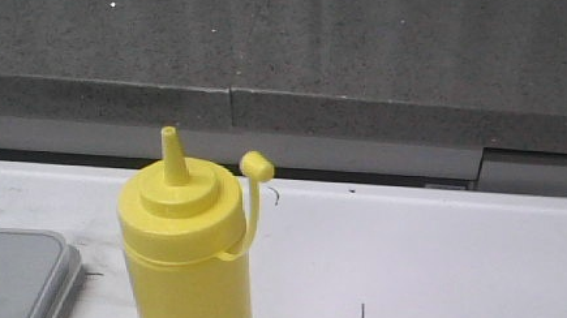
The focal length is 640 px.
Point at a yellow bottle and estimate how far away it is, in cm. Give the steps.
Pixel: (187, 235)
Edges: (127, 271), (248, 282)
Size in the image = √((248 - 127)² + (282 - 271)²) = 121 px
True size ≈ 6.2 cm
Depth = focal length × true size / size in the image = 640 × 6.2 / 121 = 32.8 cm
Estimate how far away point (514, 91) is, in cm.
56.6
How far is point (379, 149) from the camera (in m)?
0.584
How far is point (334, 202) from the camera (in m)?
0.579
